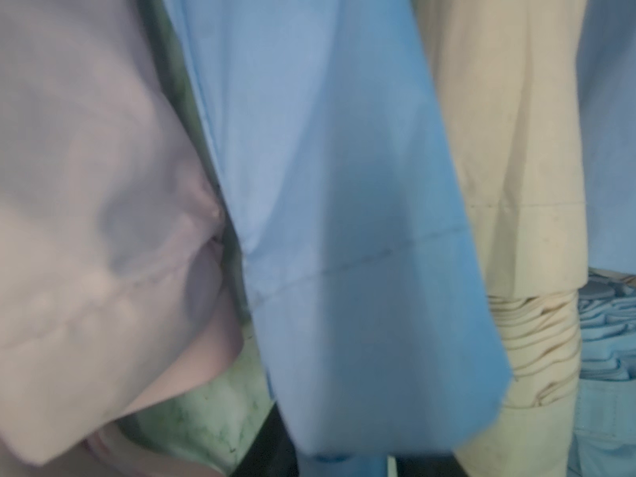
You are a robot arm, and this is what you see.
point (x=108, y=241) z distance from camera ... 2.6 in
point (x=534, y=158) z distance from camera ... 3.5 in
point (x=629, y=266) z distance from camera ... 4.2 in
